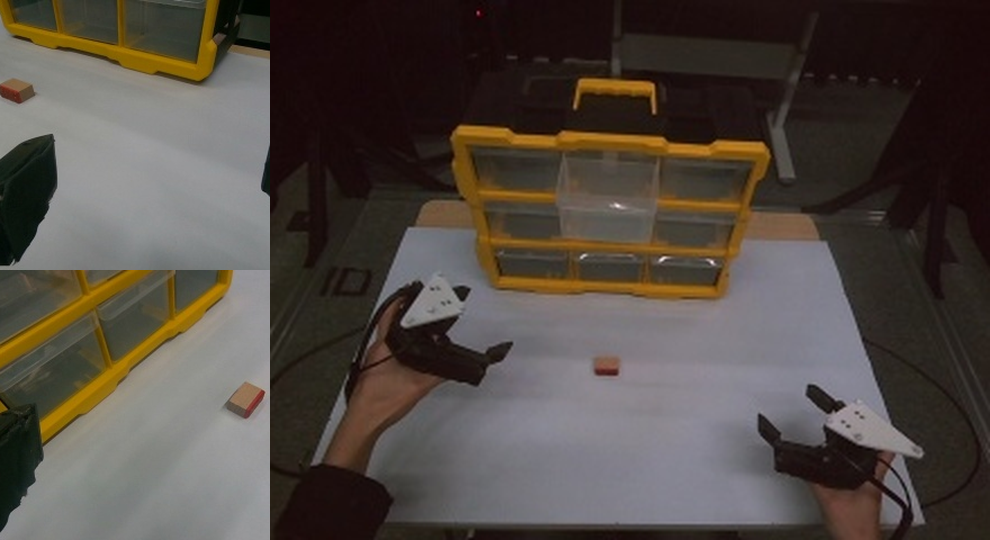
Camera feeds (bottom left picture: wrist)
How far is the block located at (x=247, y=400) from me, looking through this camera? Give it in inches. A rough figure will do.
I'd estimate 10 inches.
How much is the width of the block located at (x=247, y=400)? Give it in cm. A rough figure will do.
That'd be about 3 centimeters.
